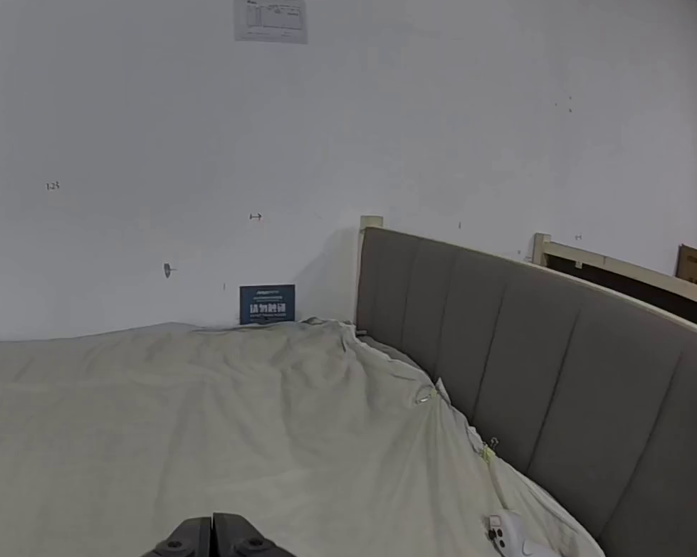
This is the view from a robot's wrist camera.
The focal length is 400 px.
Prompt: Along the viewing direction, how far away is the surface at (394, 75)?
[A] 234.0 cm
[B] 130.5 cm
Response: [B] 130.5 cm

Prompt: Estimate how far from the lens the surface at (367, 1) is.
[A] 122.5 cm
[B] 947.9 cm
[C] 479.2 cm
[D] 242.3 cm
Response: [A] 122.5 cm

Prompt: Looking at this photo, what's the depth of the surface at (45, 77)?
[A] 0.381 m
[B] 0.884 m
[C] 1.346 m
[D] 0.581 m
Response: [B] 0.884 m

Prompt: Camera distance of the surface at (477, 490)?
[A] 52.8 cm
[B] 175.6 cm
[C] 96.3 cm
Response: [A] 52.8 cm

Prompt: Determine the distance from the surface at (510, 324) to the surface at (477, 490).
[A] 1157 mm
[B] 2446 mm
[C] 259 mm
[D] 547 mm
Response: [C] 259 mm

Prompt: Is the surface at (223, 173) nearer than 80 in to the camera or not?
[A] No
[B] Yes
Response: [B] Yes

